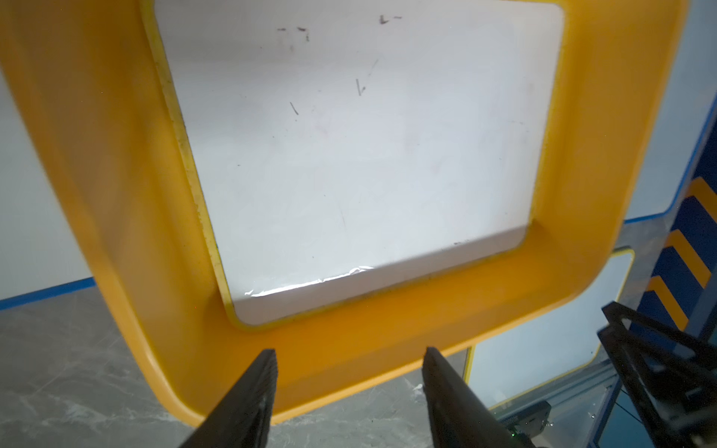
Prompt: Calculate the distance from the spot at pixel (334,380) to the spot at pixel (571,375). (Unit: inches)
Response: around 20.3 inches

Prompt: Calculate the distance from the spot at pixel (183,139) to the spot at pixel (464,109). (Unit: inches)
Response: around 7.7 inches

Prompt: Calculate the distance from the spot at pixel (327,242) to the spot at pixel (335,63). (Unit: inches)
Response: around 4.5 inches

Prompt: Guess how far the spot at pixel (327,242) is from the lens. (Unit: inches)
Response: around 7.7 inches

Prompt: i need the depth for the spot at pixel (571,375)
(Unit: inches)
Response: around 17.5 inches

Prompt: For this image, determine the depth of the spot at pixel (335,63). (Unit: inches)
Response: around 6.1 inches

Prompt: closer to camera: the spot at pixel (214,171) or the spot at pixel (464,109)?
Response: the spot at pixel (214,171)

